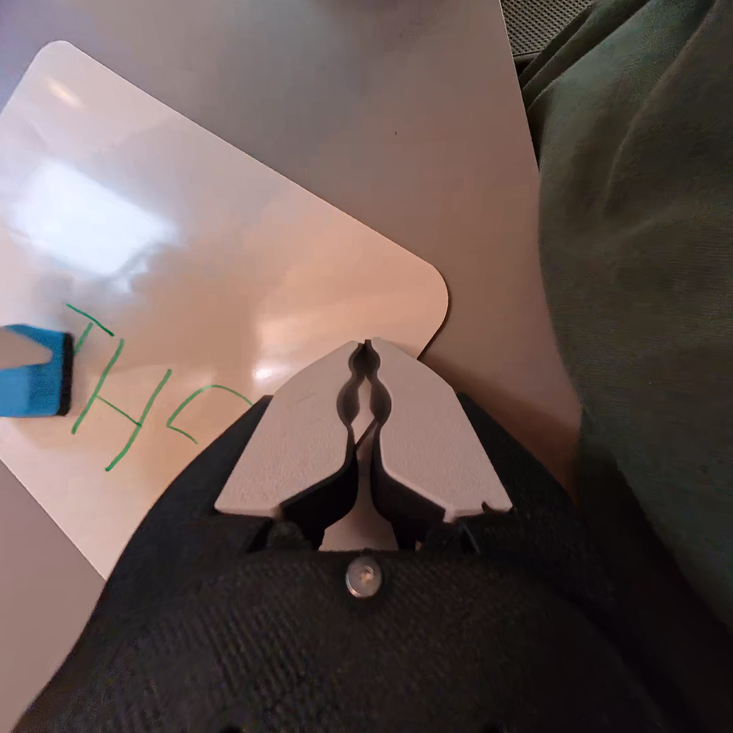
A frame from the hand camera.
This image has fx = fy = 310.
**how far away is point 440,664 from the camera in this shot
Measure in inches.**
1.6 inches

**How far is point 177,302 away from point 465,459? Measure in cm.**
17.1 centimeters

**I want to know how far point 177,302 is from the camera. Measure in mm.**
171 millimeters

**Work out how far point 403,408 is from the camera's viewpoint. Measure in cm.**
9.0 centimeters

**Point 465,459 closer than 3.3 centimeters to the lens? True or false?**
false

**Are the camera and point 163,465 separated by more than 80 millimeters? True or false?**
true

